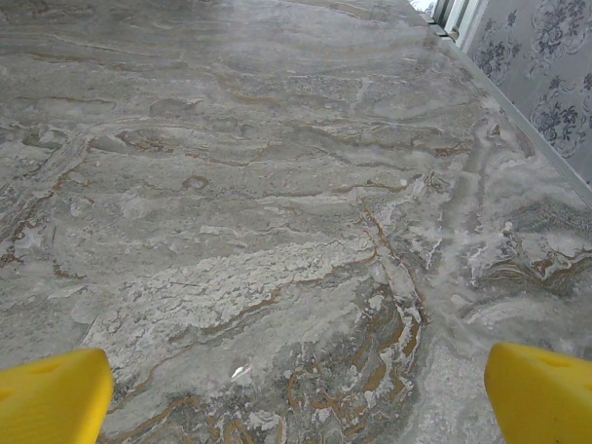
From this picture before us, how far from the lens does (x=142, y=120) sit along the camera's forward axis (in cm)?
25.4

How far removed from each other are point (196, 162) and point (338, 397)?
0.155 meters

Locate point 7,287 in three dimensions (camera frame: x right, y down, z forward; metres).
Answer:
(-0.132, 0.030, 0.172)

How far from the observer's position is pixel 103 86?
27.6cm

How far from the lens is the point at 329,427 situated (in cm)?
14.4

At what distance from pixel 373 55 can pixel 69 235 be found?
0.909ft

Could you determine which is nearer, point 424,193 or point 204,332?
point 204,332

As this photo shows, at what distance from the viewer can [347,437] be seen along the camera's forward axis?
0.467 feet

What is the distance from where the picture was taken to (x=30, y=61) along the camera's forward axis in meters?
0.291

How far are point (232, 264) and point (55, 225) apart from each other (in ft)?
0.314

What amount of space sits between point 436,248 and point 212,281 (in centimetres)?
11.7

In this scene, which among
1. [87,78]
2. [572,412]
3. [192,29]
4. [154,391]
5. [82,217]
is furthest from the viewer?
[192,29]

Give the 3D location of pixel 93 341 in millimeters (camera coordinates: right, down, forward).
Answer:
(-85, 50, 159)

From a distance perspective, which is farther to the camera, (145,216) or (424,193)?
(424,193)

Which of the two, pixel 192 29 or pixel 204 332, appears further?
pixel 192 29

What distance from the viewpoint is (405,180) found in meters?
0.233

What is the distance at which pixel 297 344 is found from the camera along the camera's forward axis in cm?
16.4

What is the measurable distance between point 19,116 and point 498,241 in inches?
12.09

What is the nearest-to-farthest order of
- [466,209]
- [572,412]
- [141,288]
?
[572,412]
[141,288]
[466,209]

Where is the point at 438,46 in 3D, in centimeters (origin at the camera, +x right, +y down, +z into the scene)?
(13.3, -16.4, 35.1)

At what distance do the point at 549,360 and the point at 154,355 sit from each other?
13.9 centimetres

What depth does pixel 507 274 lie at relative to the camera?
194mm

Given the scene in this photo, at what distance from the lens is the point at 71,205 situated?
0.204 m
